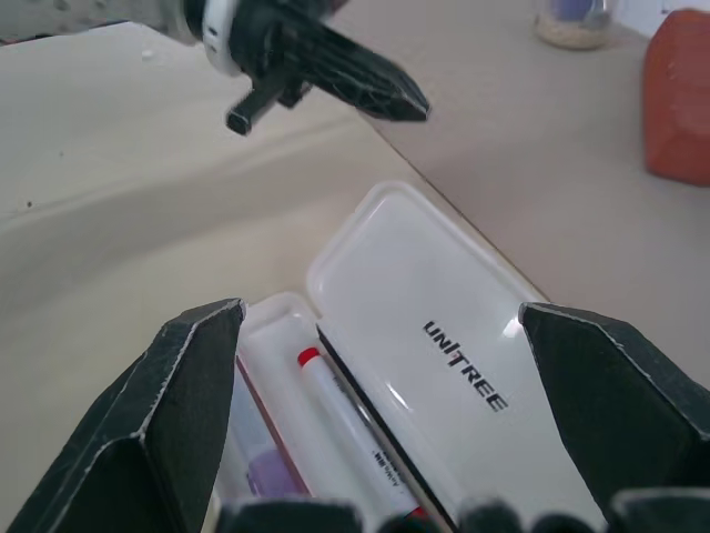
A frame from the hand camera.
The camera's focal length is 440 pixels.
[request] Depth reading at the red marker in inches? Write 'missing' for anything that's not in the picture.
[reply] 9
